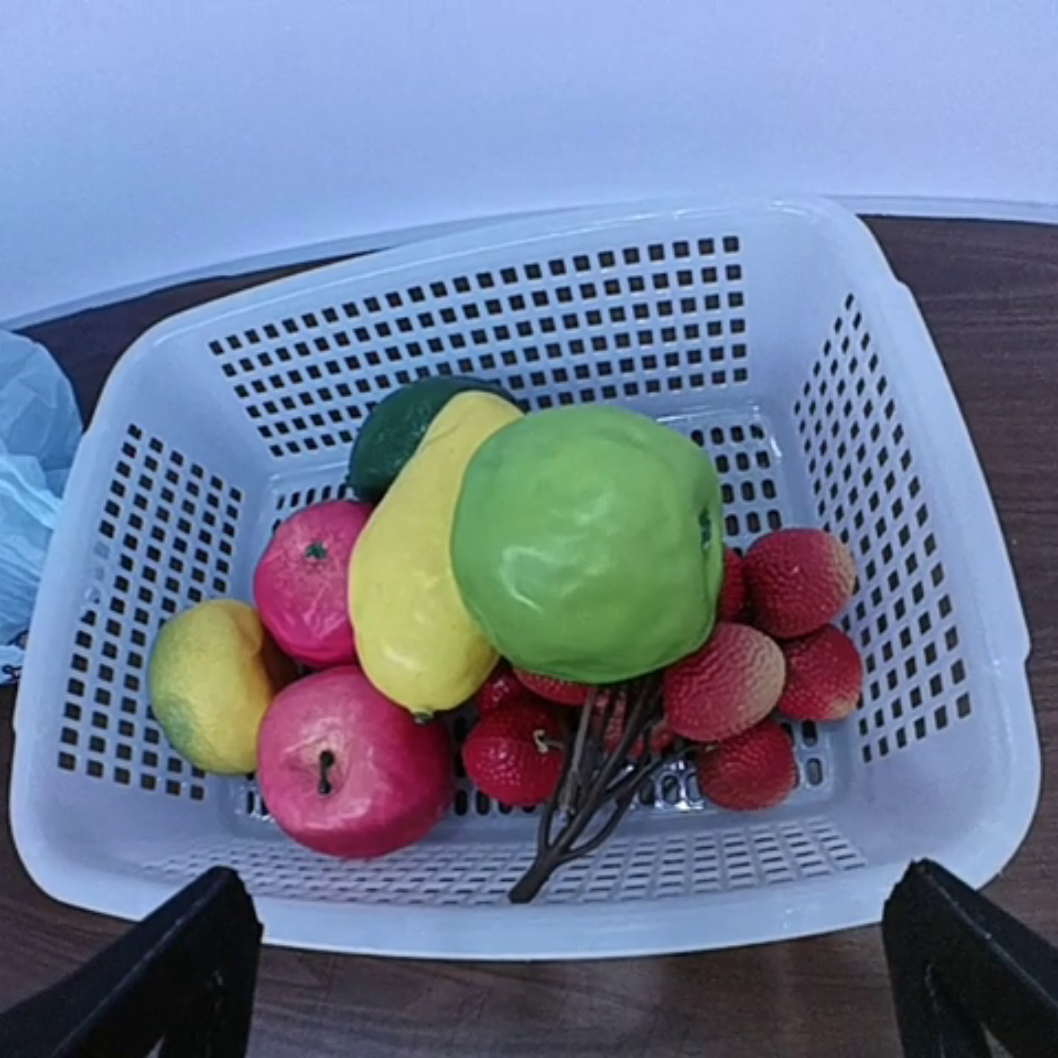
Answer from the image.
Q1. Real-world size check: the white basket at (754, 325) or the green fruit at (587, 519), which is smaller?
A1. the green fruit

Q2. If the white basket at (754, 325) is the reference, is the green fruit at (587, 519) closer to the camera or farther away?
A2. closer

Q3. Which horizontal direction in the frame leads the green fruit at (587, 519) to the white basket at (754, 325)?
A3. right

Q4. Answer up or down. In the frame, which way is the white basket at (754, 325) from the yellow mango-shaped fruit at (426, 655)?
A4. up

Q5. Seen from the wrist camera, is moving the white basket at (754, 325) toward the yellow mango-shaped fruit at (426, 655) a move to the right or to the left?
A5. left

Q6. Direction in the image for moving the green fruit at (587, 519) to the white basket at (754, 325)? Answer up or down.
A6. up

